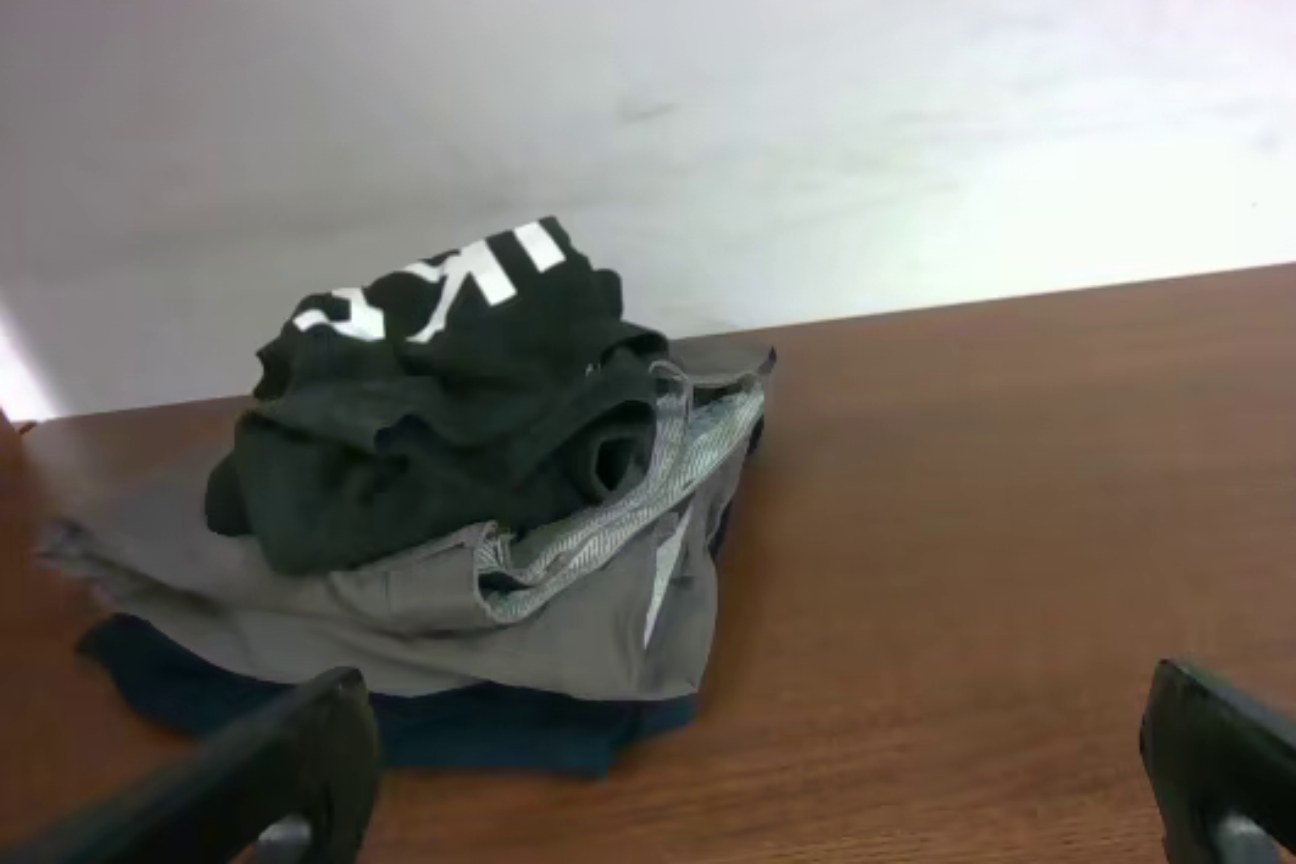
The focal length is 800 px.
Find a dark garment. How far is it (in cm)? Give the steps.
Location: (452, 413)
Edge pixels: (210, 481), (657, 334)
Apparent size = √((657 − 210)² + (481 − 334)²) = 471 px
Real size ≈ 18.8 cm
Depth = focal length × real size / apparent size = 800 × 18.8 / 471 = 31.9 cm
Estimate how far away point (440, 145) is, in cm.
54.9
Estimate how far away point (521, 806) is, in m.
0.280
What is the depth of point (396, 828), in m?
0.278
